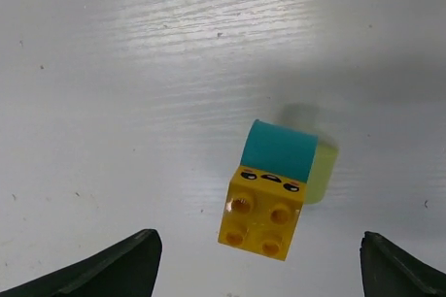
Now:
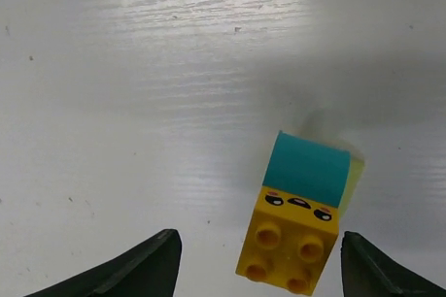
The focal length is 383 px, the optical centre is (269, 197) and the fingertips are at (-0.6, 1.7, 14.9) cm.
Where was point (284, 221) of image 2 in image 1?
[256, 192]
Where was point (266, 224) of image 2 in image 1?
[241, 195]
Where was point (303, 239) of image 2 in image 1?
[273, 206]
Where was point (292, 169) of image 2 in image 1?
[266, 150]
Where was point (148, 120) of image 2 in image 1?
[144, 119]
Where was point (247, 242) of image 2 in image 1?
[225, 211]
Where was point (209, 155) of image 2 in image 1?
[199, 148]
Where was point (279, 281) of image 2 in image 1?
[255, 247]
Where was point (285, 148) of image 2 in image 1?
[259, 133]
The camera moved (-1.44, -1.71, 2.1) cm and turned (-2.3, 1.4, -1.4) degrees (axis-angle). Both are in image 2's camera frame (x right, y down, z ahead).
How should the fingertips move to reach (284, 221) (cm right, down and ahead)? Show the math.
In image 1: (256, 192)
Lens distortion: small
Without the rotation = (256, 192) rotated by (2.3, -1.4, 1.4) degrees = (247, 176)
Shift in y = 176 − 221 = -45 px
Pixels from centre = 176 − 197 = -21 px
Depth = (focal length × move down − pixels from centre × move ahead) ÷ shift = (383 × (-1.71) − (-21) × 2.1) ÷ (-45) = (-654.93 − (-44.1)) ÷ (-45) = -610.83 ÷ (-45) = 13.6 cm
Right of the camera = (x − centre x) × depth ÷ focal length = (284 − 269) × 13.6 ÷ 383 = 0.5 cm
Down from the camera = (y − centre y) × depth ÷ focal length = (221 − 197) × 13.6 ÷ 383 = 0.9 cm
From the fingertips = (right, down, depth) − fingertips = (0.5, 0.9, 13.6) − (-0.6, 1.7, 14.9) = (1.1, -0.8, -1.3) cm
Is that point where the fingertips would close? maybe
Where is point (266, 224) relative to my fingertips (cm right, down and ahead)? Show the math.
In image 1: (241, 195)
Lens distortion: small
Without the rotation = (241, 195) rotated by (2.3, -1.4, 1.4) degrees = (232, 179)
Shift in y = 179 − 224 = -45 px
Pixels from centre = 179 − 197 = -18 px
Depth = (focal length × move down − pixels from centre × move ahead) ÷ shift = (383 × (-1.71) − (-18) × 2.1) ÷ (-45) = (-654.93 − (-37.8)) ÷ (-45) = -617.13 ÷ (-45) = 13.7 cm
Right of the camera = (x − centre x) × depth ÷ focal length = (266 − 269) × 13.7 ÷ 383 = -0.1 cm
Down from the camera = (y − centre y) × depth ÷ focal length = (224 − 197) × 13.7 ÷ 383 = 1.0 cm
From the fingertips = (right, down, depth) − fingertips = (-0.1, 1.0, 13.7) − (-0.6, 1.7, 14.9) = (0.5, -0.7, -1.2) cm
Is that point where the fingertips would close? maybe
